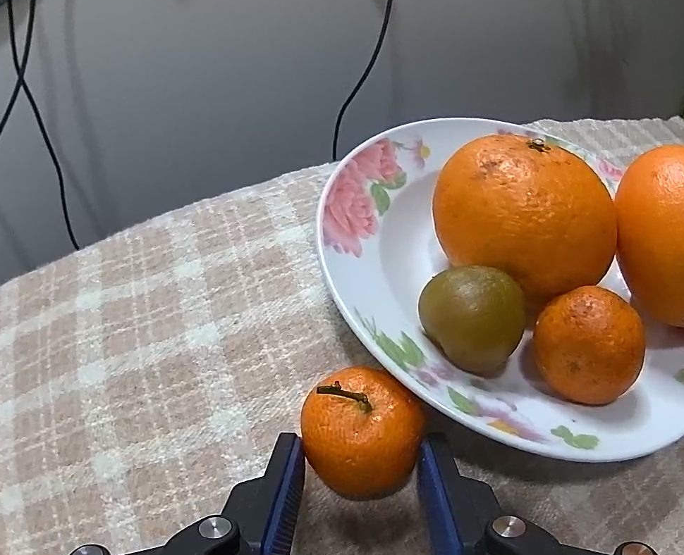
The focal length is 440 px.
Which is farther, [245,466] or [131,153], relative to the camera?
[131,153]

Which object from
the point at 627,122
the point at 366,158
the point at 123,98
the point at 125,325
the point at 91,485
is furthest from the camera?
the point at 627,122

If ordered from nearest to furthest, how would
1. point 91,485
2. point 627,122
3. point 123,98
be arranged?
point 91,485
point 123,98
point 627,122

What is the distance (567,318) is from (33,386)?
0.655 feet

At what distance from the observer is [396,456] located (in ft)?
0.35

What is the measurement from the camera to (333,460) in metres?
0.11

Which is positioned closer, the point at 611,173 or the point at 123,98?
the point at 611,173

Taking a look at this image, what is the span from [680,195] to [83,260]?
0.828 feet

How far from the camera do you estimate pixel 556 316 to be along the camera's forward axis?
121 mm

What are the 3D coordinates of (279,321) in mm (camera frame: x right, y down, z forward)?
(-24, 17, 167)

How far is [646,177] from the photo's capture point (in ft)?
0.41

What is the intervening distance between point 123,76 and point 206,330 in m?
0.24

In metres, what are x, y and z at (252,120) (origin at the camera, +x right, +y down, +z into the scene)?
(-0.078, -0.139, 0.358)

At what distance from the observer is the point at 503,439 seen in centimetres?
10.0

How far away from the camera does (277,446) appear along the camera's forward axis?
0.354ft

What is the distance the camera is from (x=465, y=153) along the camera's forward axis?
0.491 feet

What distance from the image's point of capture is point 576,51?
0.43 m

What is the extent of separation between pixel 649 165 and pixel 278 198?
16.9 centimetres

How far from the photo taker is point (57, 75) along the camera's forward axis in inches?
9.76

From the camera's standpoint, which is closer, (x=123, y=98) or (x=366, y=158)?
(x=366, y=158)

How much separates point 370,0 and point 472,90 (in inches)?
6.52

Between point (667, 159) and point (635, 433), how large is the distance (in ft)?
0.33

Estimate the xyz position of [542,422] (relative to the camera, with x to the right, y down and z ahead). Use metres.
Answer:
(0.058, 0.041, 0.112)
